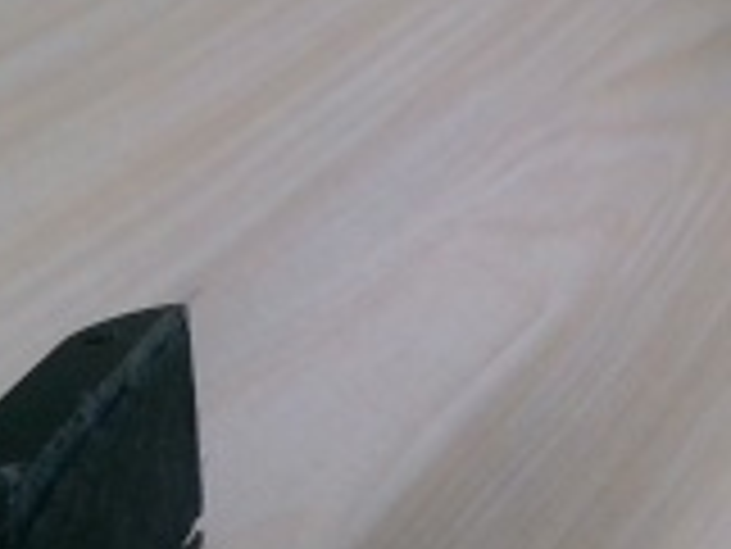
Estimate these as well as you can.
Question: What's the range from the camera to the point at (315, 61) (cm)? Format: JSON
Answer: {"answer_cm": 25.0}

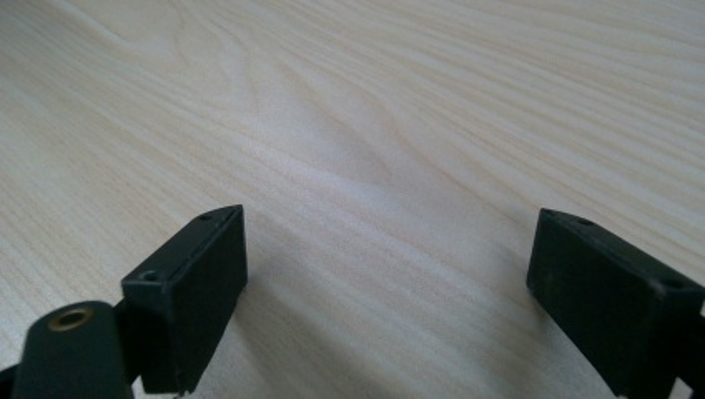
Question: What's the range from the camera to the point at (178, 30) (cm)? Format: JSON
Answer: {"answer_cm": 15.5}

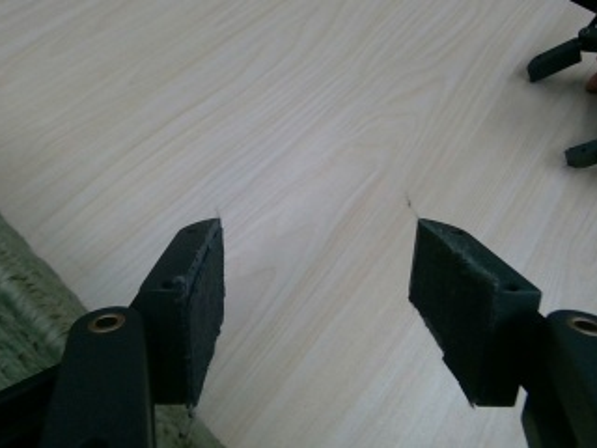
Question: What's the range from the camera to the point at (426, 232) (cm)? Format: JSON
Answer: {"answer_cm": 9.6}

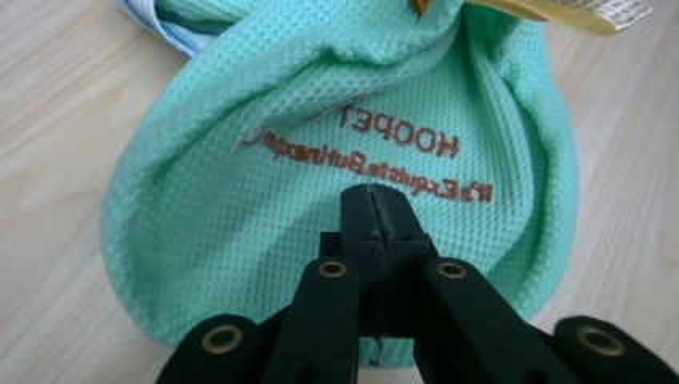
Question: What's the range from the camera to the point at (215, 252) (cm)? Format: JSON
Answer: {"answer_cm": 8.7}

